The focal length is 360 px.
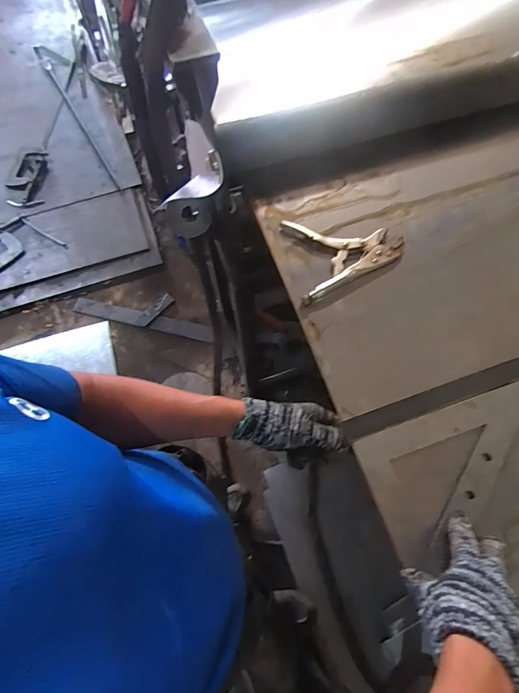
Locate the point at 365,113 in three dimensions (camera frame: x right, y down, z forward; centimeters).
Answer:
(20.0, -43.7, 67.8)

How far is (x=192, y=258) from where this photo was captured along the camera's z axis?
5.379 ft

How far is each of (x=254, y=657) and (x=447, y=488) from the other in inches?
41.81

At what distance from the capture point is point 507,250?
2.031 ft

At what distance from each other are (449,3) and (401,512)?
1.69 m

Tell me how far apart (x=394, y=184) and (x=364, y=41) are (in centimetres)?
103.2

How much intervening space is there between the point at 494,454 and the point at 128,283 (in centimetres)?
157.1

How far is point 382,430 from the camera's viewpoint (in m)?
0.53

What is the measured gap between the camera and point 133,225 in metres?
1.73

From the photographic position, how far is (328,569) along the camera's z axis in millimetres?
1226

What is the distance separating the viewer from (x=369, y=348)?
22.70 inches

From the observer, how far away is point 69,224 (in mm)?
1746

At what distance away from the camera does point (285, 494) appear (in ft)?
4.37

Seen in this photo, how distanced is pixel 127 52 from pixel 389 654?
1572 mm

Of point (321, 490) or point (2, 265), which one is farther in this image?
point (2, 265)

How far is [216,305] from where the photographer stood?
166.7 cm

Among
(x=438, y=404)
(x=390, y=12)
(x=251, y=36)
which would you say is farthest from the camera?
(x=390, y=12)

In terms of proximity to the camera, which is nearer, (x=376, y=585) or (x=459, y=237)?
(x=459, y=237)

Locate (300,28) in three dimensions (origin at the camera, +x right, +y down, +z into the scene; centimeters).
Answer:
(14.1, -107.6, 122.2)

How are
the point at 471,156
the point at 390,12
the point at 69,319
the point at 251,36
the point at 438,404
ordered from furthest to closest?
1. the point at 69,319
2. the point at 390,12
3. the point at 251,36
4. the point at 471,156
5. the point at 438,404

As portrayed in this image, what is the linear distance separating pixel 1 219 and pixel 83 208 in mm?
383

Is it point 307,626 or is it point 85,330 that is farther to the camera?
point 85,330

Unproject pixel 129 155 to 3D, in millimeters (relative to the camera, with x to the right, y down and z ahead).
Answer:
(-706, -1035, 1958)
